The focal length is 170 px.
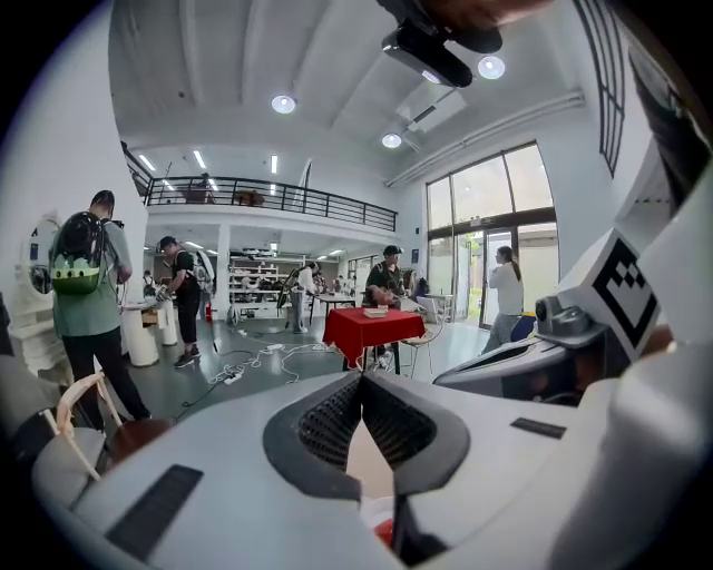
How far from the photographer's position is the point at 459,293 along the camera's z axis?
4.279 metres

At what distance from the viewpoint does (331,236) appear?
4821 millimetres

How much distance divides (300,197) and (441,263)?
465.5 centimetres

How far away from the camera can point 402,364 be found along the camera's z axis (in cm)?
210.6

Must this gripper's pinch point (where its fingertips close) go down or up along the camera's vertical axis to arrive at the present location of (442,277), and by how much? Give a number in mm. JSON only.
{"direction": "up", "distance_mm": 363}

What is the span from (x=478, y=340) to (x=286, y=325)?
4000mm

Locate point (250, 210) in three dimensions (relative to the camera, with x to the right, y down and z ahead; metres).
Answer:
(-2.679, -1.913, 3.526)

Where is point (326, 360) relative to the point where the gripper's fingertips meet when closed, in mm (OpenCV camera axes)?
(-430, 897, 2001)

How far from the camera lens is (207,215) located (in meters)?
3.072

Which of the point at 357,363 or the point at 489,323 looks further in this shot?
the point at 489,323

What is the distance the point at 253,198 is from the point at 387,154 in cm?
491.8

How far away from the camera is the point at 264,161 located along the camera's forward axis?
474.7cm

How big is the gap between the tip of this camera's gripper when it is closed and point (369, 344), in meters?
1.249

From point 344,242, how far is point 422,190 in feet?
10.121

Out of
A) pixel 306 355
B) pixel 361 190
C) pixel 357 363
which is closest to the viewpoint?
pixel 357 363

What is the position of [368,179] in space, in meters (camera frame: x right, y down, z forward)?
(0.326, -3.854, 5.367)

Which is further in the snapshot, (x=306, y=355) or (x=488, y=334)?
(x=488, y=334)

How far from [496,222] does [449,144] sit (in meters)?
2.445

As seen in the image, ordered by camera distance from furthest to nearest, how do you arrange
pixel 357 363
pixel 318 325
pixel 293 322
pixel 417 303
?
pixel 417 303
pixel 318 325
pixel 293 322
pixel 357 363

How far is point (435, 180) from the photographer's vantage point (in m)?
4.574

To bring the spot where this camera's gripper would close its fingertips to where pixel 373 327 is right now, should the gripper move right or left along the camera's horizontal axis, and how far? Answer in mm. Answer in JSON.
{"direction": "right", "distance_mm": 110}

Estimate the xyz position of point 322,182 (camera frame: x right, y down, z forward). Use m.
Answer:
(-1.168, -3.423, 4.832)

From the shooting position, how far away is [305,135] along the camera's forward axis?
4186mm

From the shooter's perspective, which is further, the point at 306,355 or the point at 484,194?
the point at 484,194

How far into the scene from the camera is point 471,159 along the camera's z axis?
3.423 metres

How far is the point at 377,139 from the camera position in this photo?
465.4 cm

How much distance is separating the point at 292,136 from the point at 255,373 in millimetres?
6338
